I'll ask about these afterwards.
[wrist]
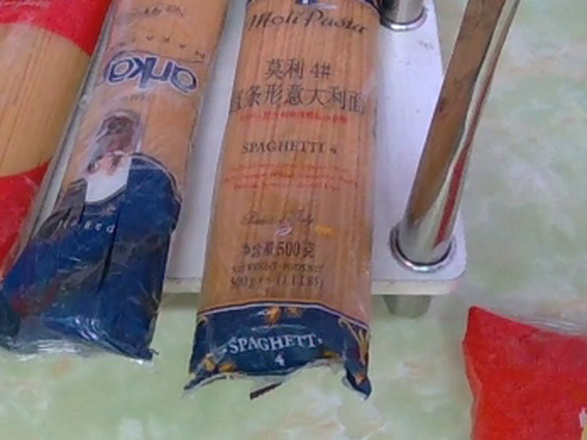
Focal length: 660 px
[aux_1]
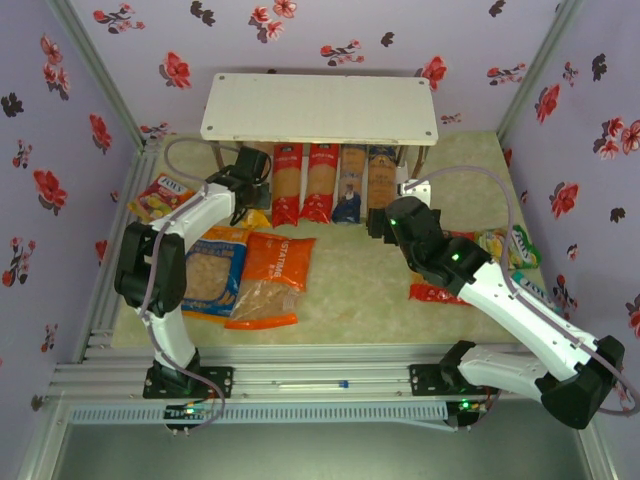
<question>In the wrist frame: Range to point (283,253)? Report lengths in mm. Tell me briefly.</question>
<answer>Approximately 284 mm.</answer>
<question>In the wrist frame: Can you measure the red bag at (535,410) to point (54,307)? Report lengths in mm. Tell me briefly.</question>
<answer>Estimated: 216 mm.</answer>
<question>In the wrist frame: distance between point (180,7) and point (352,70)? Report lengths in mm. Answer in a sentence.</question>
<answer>They're about 107 mm apart.</answer>
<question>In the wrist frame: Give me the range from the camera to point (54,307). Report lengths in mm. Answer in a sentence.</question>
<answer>Its depth is about 272 mm.</answer>
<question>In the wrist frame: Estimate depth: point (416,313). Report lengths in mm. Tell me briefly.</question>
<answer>368 mm.</answer>
